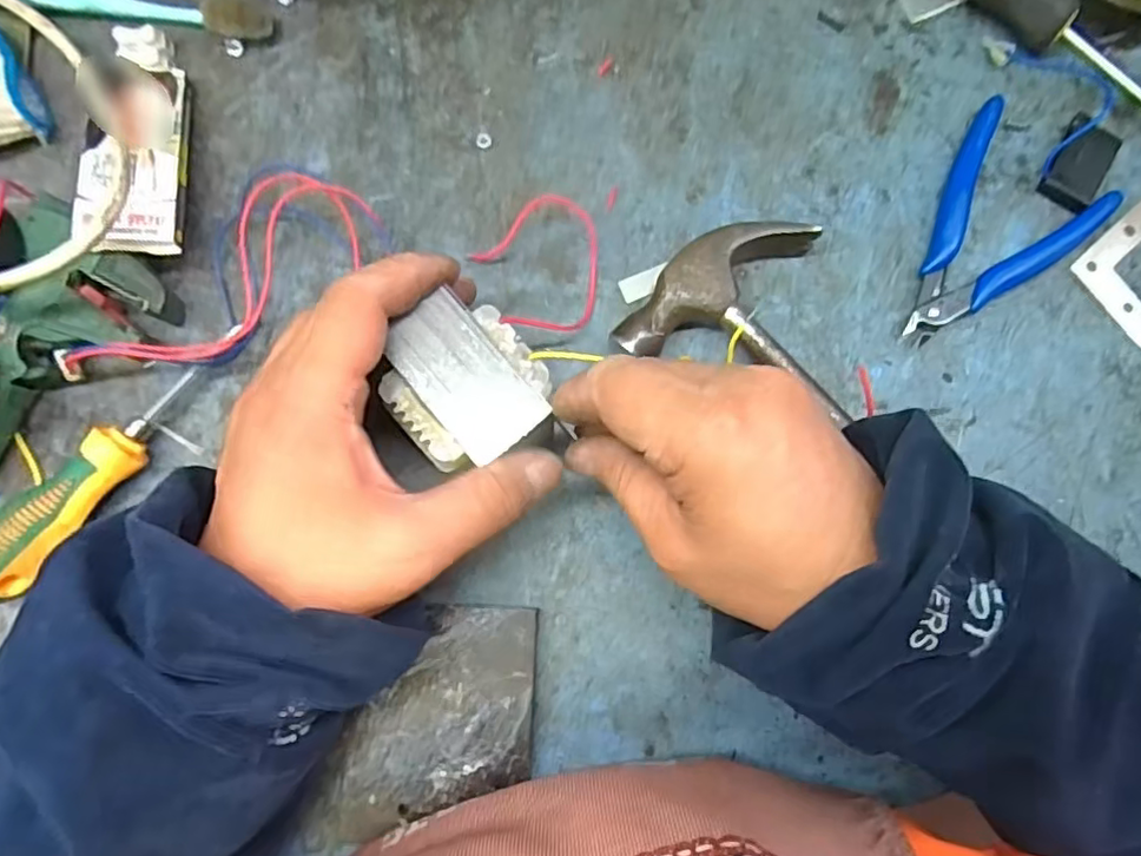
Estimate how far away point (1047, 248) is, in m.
0.33
